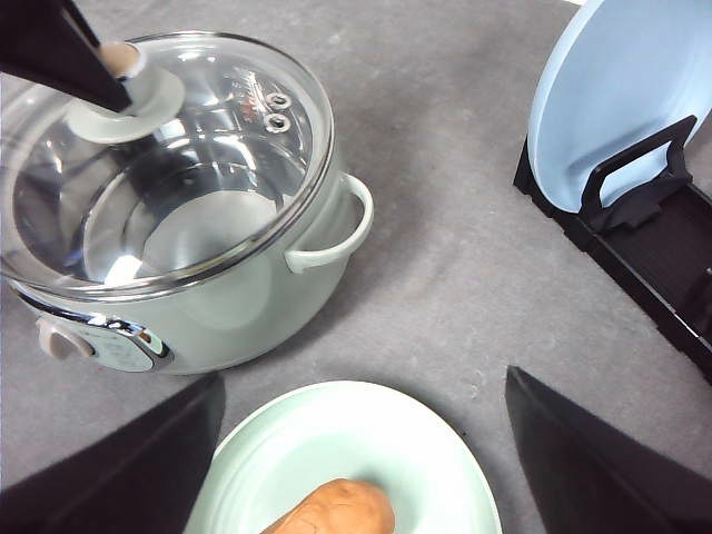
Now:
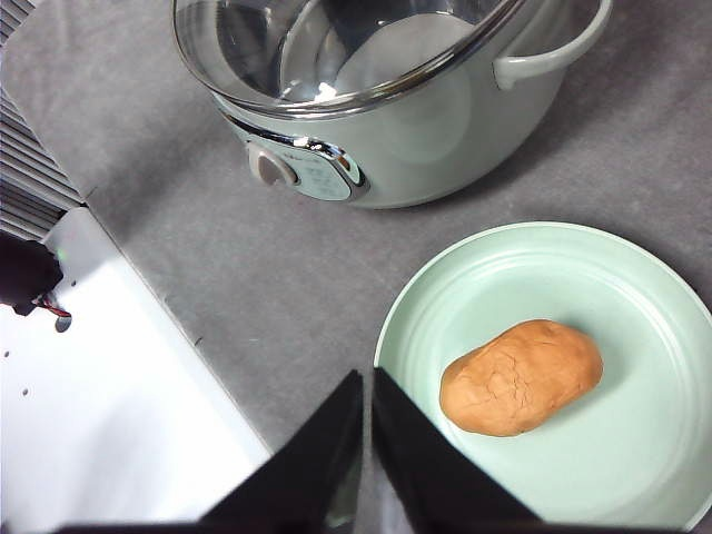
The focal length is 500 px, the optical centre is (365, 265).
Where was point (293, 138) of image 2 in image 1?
[89, 317]
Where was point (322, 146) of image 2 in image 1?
[121, 324]
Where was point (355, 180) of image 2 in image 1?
[157, 351]
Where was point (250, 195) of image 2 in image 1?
[41, 361]
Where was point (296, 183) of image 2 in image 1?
[93, 355]
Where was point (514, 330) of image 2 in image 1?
[314, 495]
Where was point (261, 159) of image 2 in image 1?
[54, 336]
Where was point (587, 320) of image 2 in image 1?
[383, 471]
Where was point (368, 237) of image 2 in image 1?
hidden
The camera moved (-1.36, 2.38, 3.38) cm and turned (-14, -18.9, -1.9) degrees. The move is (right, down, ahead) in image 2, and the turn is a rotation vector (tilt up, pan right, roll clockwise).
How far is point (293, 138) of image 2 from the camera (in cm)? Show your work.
In image 1: (89, 317)
Lens distortion: small
Corrected for the turn = (89, 317) rotated by (14, 18.9, 1.9) degrees = (277, 188)
Disparity in y = 188 - 138 = 50 px
Pixels from centre = 188 - 265 = -77 px
Depth = (focal length * move down - pixels from centre * move ahead) / disparity = (500 * 2.38 - (-77) * 3.38) / 50 = (1190 - (-260.26)) / 50 = 1450.26 / 50 = 29.0 cm
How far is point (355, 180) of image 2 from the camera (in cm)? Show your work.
In image 1: (157, 351)
Lens distortion: small
Corrected for the turn = (157, 351) rotated by (14, 18.9, 1.9) degrees = (334, 221)
Disparity in y = 221 - 180 = 41 px
Pixels from centre = 221 - 265 = -44 px
Depth = (focal length * move down - pixels from centre * move ahead) / disparity = (500 * 2.38 - (-44) * 3.38) / 41 = (1190 - (-148.72)) / 41 = 1338.72 / 41 = 32.7 cm
